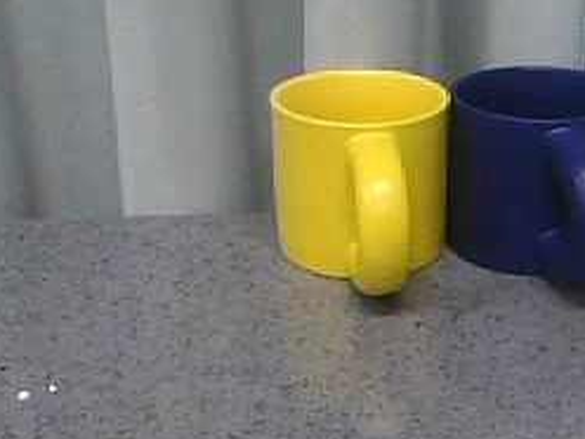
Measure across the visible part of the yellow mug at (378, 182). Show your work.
Physical span ≈ 8.3 cm
Edge pixels: (277, 182), (444, 182)
Apparent span = 444 - 277 = 167 px
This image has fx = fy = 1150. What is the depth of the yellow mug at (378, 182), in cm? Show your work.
Distance from the camera = focal length · physical span / apparent span = 1150 · 8.3 / 167 = 57.2 cm
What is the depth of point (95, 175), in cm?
65.5
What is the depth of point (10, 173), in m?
0.641
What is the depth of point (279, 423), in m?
0.464
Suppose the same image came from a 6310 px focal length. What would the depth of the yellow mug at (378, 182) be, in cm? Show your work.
Distance from the camera = focal length · physical span / apparent span = 6310 · 8.3 / 167 = 313.6 cm
